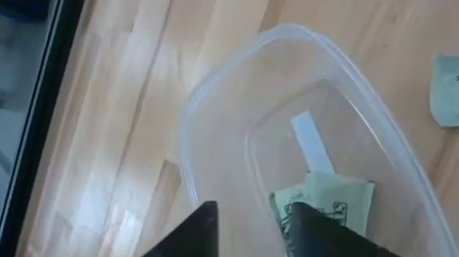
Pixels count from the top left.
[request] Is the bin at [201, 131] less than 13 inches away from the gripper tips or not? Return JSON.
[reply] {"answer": true}
